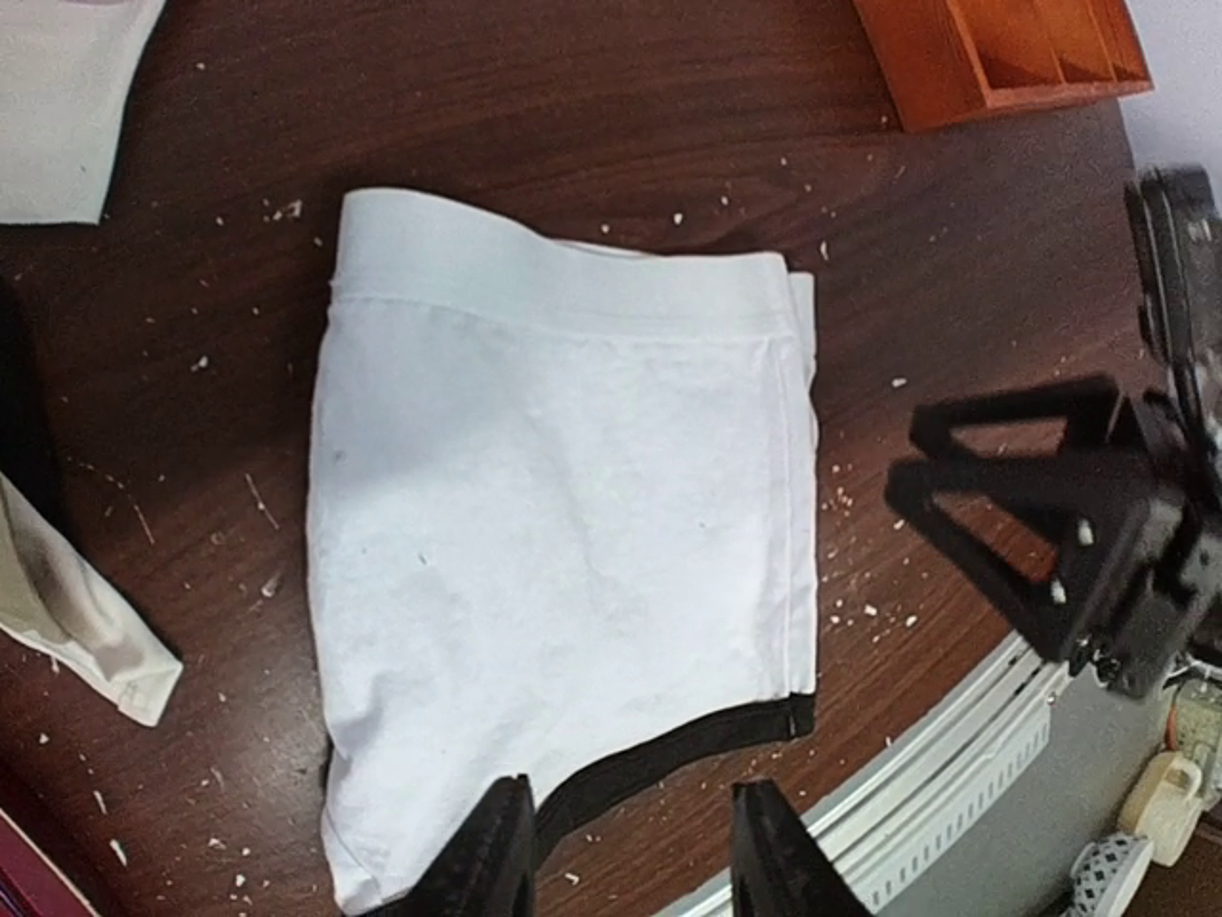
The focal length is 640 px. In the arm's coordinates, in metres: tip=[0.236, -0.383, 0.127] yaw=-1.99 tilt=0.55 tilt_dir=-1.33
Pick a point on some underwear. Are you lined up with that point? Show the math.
Underwear: at (556, 518)
Where the gripper would land: (491, 624)
Offset right in the image ≈ 0.023 m
Offset up in the image ≈ 0.029 m
Image right, in the arm's axes = (cos(yaw), sin(yaw)) = (cos(-1.99), sin(-1.99)) = (-0.407, -0.913)
Image up, in the arm's axes = (-sin(yaw), cos(yaw)) = (0.913, -0.407)
Move = offset right × image right + offset up × image up = 0.023 × (-0.407, -0.913) + 0.029 × (0.913, -0.407) = (0.017, -0.033) m
New position = tip + move = (0.236, -0.383) + (0.017, -0.033) = (0.253, -0.416) m
Length of the move = √(0.017² + (-0.033)²) = 0.037 m
Lined up (within 0.02 m)? 0.037 ≥ 0.02, so no
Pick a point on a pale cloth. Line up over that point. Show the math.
Pale cloth: at (77, 619)
Where the gripper would land: (491, 624)
Offset right in the image ≈ -0.125 m
Offset up in the image ≈ 0.009 m
Image right, in the arm's axes = (cos(yaw), sin(yaw)) = (cos(-1.99), sin(-1.99)) = (-0.407, -0.913)
Image up, in the arm's axes = (-sin(yaw), cos(yaw)) = (0.913, -0.407)
Move = offset right × image right + offset up × image up = -0.125 × (-0.407, -0.913) + 0.009 × (0.913, -0.407) = (0.059, 0.110) m
New position = tip + move = (0.236, -0.383) + (0.059, 0.110) = (0.295, -0.273) m
Length of the move = √(0.059² + 0.110²) = 0.125 m
Lined up to begin with (within 0.02 m)? 0.125 ≥ 0.02, so no
